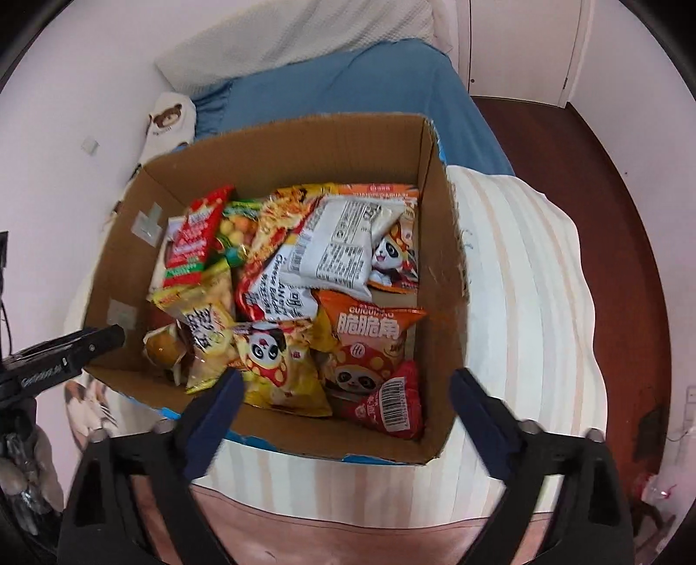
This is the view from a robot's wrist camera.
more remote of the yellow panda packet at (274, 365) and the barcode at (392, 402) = yellow panda packet
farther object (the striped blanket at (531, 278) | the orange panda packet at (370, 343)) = striped blanket
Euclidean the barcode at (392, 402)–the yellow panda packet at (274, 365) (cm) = 9
